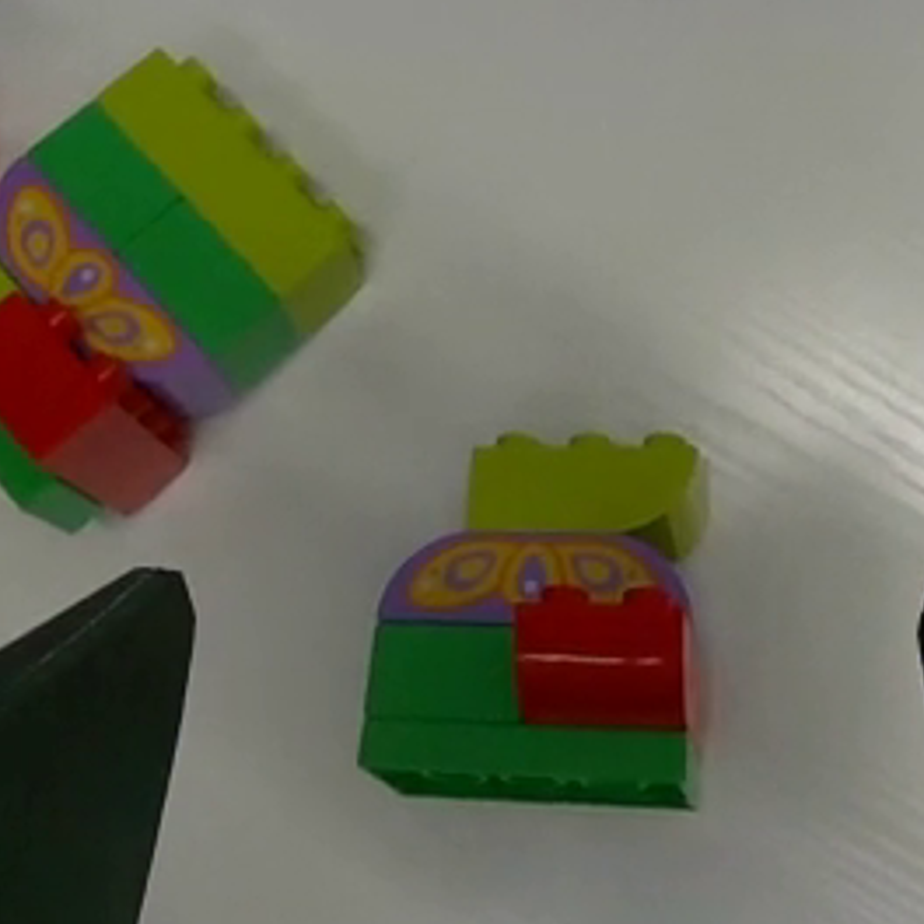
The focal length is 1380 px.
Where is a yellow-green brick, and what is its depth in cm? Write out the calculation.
Location: (169, 106)
Edge pixels: (139, 64), (344, 299)
Apparent span = √((344 − 139)² + (299 − 64)²) = 312 px
Real span ≈ 6.8 cm
Distance from the camera = focal length × real span / apparent span = 1380 × 6.8 / 312 = 30.1 cm
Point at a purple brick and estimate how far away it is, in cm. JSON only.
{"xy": [50, 250], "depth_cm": 29.2}
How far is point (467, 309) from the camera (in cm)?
31.9
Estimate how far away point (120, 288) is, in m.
0.29
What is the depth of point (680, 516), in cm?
28.2
